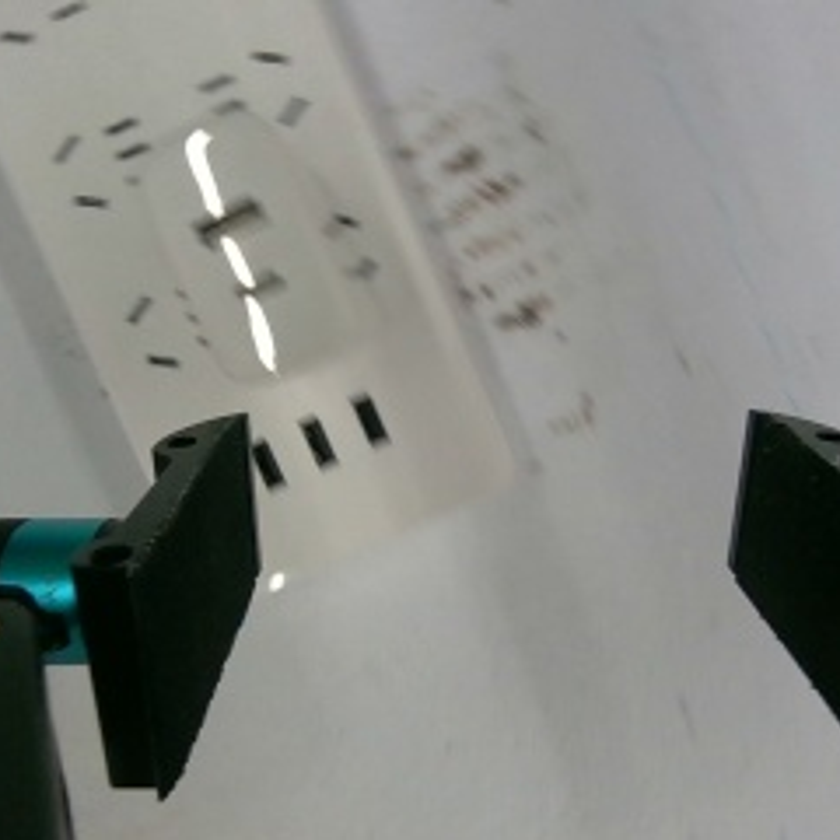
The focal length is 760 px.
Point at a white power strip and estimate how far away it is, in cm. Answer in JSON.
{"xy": [183, 131], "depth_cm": 18.1}
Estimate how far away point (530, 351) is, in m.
0.215
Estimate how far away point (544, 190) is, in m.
0.212
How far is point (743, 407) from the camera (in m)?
0.217
